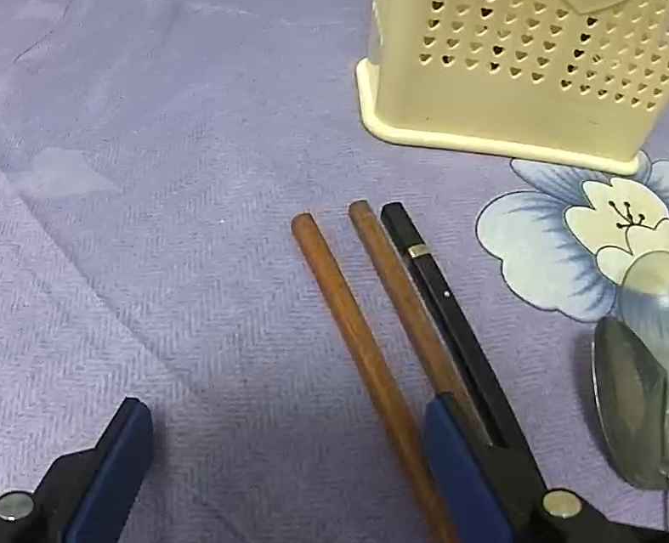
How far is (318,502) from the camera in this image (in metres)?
0.116

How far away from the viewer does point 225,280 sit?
15.2cm

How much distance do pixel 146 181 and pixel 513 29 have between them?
0.140 meters

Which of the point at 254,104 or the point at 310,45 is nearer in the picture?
the point at 254,104

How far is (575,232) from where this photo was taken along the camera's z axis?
0.603ft

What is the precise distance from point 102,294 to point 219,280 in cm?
3.6

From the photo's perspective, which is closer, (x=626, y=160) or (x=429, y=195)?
(x=429, y=195)

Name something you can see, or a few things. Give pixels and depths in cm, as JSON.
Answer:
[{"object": "brown wooden chopsticks", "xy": [376, 367], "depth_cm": 13.9}]

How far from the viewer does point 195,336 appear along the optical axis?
13.9 cm

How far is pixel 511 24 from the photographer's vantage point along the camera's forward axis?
0.524 feet

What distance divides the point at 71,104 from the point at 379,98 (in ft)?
0.431

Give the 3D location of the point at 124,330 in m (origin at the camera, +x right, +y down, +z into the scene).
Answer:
(-0.059, 0.017, 0.138)

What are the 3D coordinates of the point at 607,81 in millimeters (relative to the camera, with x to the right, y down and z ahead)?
(110, -75, 177)

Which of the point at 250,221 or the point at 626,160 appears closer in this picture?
the point at 250,221

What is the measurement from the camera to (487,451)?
9.3 centimetres

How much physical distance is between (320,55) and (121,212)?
0.129 metres

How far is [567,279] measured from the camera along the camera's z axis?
0.555 ft

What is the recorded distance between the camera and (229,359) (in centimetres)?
13.7
